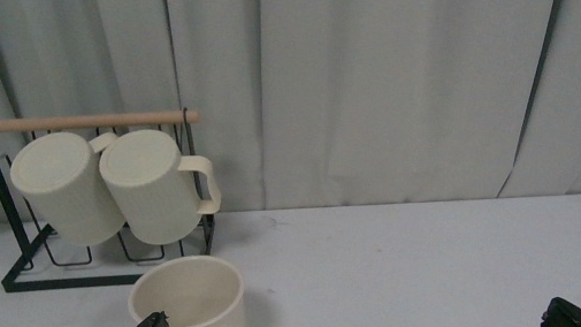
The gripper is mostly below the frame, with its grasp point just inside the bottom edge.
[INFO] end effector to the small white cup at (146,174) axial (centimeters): 30
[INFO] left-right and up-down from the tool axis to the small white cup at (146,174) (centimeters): 15 left, 11 down
